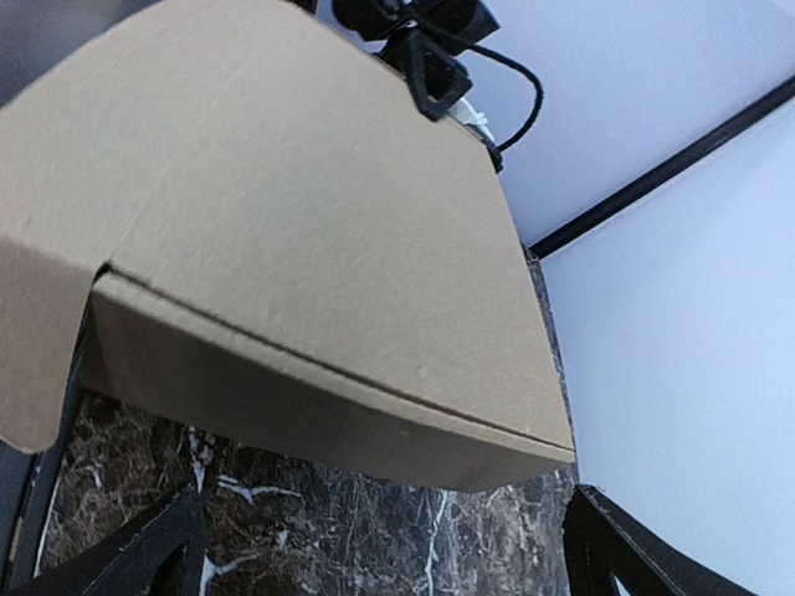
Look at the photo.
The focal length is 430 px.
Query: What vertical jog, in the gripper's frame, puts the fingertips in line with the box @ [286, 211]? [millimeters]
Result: The up/down move of the end effector in its own frame that lines it up with the box @ [286, 211] is 57 millimeters up.
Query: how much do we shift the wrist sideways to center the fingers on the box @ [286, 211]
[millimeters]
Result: Compared with the fingertips, the box @ [286, 211] sits off to the side by 31 millimeters left.
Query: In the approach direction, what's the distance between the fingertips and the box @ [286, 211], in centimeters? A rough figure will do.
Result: The forward distance from the fingertips along the approach axis to the box @ [286, 211] is 6 centimeters.
